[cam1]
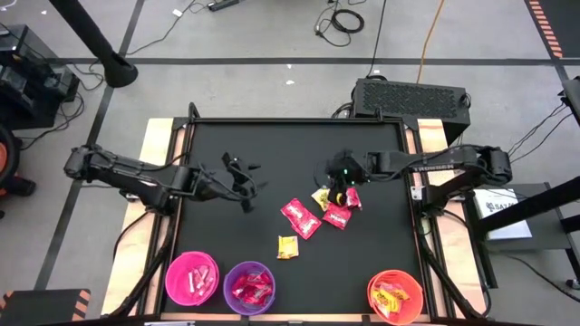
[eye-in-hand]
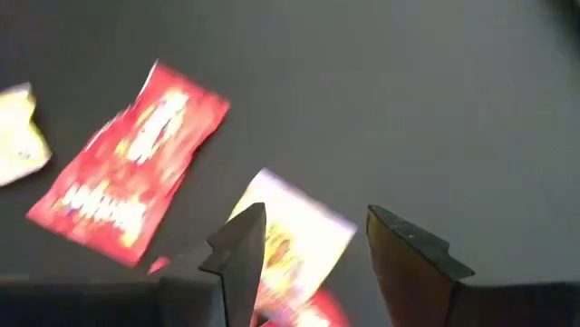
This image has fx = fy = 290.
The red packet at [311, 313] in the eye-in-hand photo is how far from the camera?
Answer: Around 18.6 cm.
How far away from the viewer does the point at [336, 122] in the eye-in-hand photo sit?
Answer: The camera is 23.2 cm from the point at [336, 122] in the eye-in-hand photo.
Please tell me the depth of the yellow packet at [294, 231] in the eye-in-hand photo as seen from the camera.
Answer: Approximately 20.3 cm.
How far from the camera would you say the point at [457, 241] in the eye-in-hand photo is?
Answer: About 20.9 cm.
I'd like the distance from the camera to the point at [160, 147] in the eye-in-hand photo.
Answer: I'd estimate 21.6 cm.
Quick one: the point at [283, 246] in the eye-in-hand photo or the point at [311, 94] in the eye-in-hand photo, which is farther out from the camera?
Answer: The point at [311, 94] in the eye-in-hand photo is the farther one.
